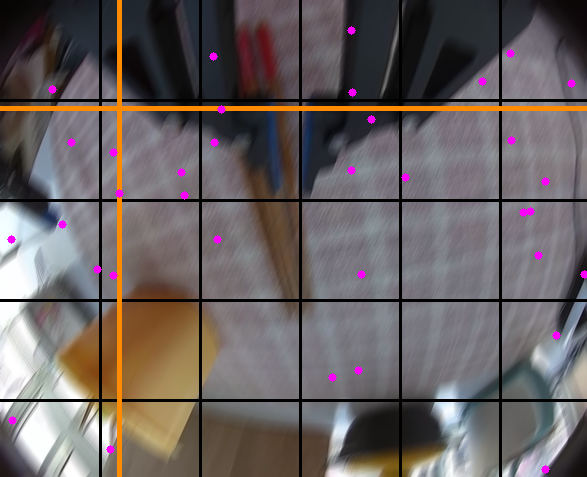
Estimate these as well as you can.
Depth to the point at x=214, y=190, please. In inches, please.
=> ~6.0 in
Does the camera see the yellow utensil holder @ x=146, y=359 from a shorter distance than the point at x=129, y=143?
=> Yes
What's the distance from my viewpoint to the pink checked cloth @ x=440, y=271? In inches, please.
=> ~5.6 in
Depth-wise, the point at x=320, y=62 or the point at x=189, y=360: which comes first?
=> The point at x=320, y=62
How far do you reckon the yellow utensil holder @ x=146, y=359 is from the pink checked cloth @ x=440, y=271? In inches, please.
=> ~9.1 in
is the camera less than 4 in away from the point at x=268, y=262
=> No
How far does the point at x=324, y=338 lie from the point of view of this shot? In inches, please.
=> ~7.4 in
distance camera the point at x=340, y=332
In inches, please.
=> ~7.2 in
